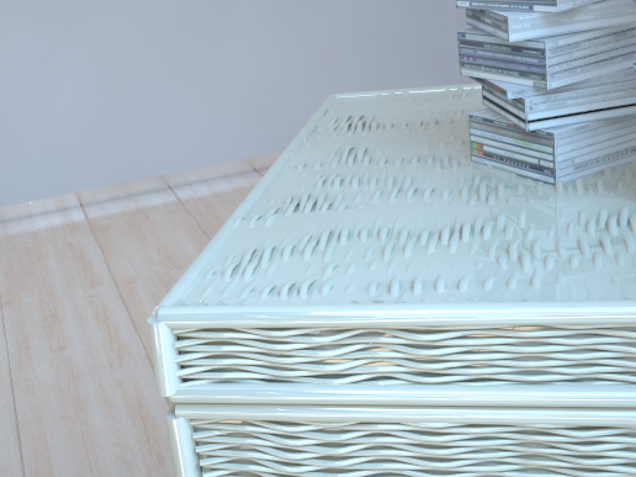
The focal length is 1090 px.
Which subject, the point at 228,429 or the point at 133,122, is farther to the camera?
the point at 133,122

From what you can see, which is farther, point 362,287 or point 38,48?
point 38,48

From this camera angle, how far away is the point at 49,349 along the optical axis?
2065 mm

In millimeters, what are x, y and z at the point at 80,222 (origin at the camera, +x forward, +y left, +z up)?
(2808, 618, 42)

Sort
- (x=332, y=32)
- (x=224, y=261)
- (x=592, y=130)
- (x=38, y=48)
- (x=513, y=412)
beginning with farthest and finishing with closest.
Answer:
(x=332, y=32) → (x=38, y=48) → (x=592, y=130) → (x=224, y=261) → (x=513, y=412)

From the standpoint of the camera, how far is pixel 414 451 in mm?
854

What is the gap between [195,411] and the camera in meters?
0.88

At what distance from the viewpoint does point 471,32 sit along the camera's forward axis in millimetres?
1098

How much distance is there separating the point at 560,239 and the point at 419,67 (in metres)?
2.29

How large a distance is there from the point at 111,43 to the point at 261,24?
41cm

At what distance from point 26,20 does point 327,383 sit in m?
2.17

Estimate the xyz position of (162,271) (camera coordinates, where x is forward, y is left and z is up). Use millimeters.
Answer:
(2398, 345, -74)

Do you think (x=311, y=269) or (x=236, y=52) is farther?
(x=236, y=52)

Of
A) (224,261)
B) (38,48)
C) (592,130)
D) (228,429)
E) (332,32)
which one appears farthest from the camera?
(332,32)

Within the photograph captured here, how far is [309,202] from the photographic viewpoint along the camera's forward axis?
3.51 feet

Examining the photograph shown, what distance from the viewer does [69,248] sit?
2.62 meters

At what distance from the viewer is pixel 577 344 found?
0.80m

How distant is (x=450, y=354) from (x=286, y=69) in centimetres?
228

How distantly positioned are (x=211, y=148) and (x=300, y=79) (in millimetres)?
313

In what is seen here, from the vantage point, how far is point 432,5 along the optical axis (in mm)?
3105

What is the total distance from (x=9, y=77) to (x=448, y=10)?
1.23 metres

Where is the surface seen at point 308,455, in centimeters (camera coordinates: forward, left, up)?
(88, 1, -17)

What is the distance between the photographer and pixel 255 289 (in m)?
0.89
